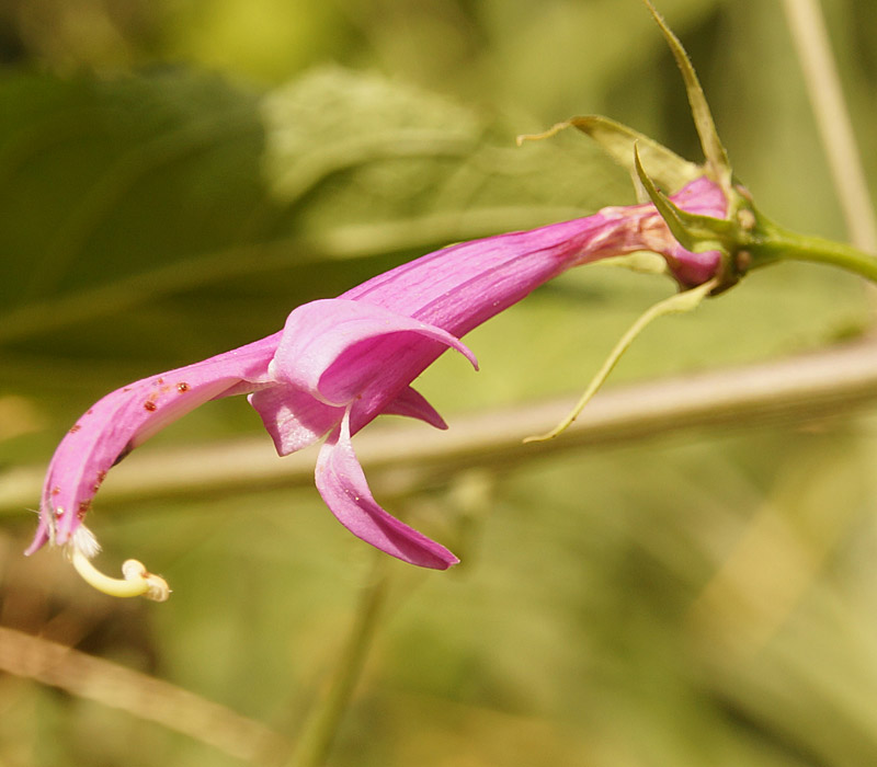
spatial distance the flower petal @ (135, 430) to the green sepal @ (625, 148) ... 2.8 cm.
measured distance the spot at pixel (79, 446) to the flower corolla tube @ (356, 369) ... 1.3 cm.
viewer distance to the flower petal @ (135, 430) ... 6.8 cm.
